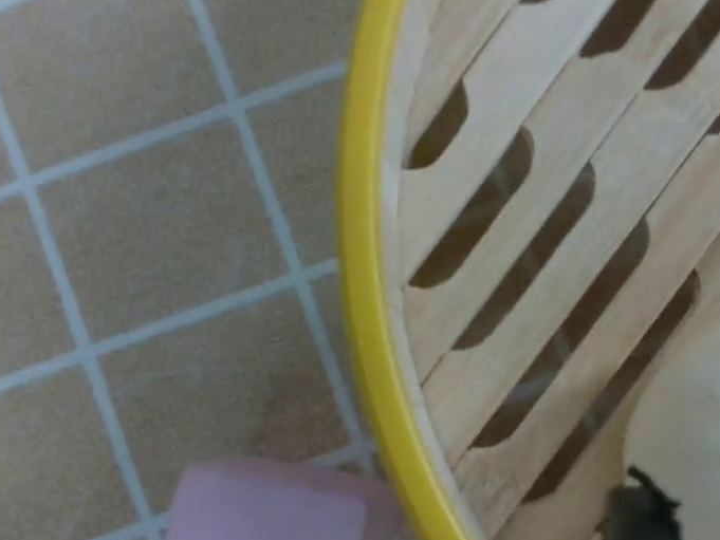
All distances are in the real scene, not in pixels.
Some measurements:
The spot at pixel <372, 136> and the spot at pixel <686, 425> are 64 mm apart.
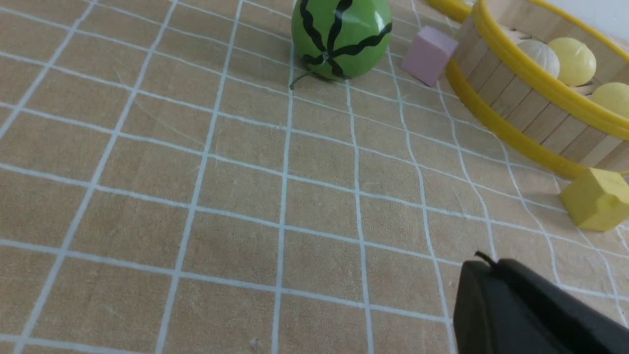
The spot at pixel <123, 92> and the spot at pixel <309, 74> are 142 mm apart.
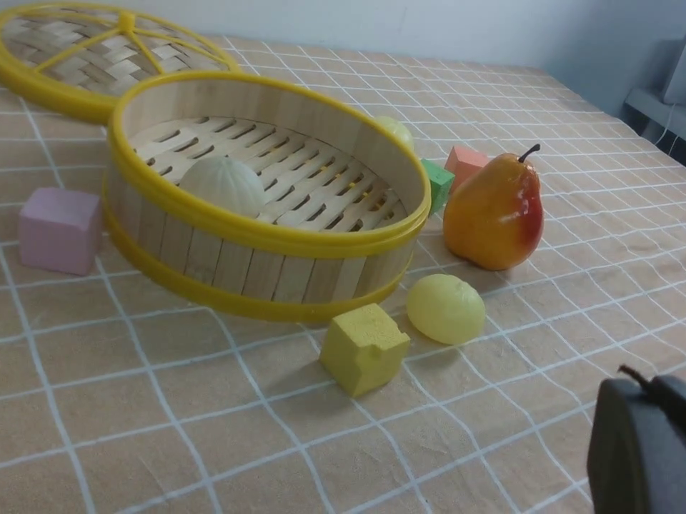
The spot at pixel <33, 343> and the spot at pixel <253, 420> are 116 mm apart.
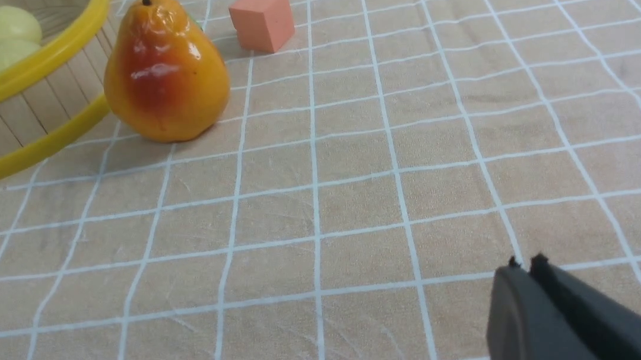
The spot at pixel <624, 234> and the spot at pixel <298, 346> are 163 mm apart.
